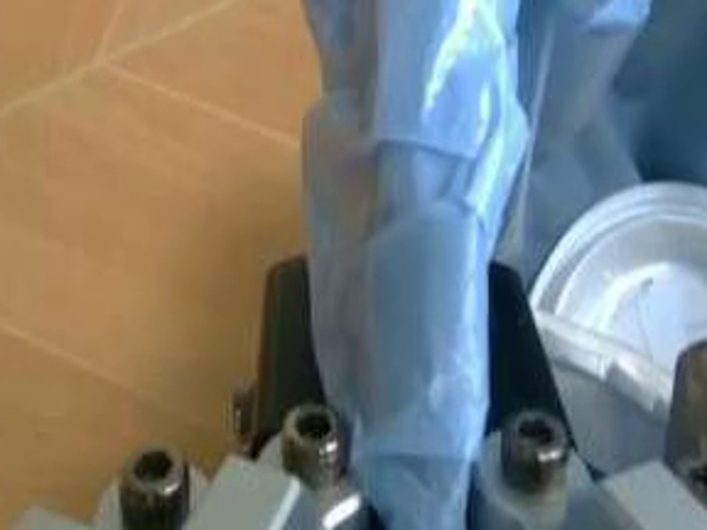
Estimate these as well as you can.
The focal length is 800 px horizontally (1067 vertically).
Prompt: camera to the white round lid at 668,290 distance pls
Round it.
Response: 24 centimeters

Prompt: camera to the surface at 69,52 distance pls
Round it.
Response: 50 centimeters

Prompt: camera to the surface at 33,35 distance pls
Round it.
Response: 51 centimeters

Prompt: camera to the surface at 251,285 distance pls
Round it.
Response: 45 centimeters

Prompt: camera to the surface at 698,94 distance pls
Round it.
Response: 24 centimeters

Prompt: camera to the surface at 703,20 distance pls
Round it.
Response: 22 centimeters

